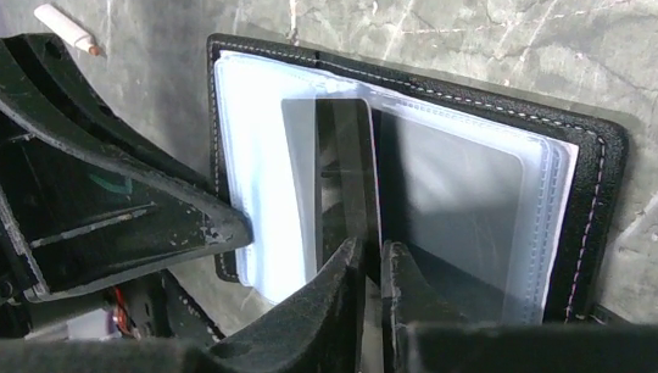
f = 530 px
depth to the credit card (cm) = 15.9
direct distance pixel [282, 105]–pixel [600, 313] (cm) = 11.6
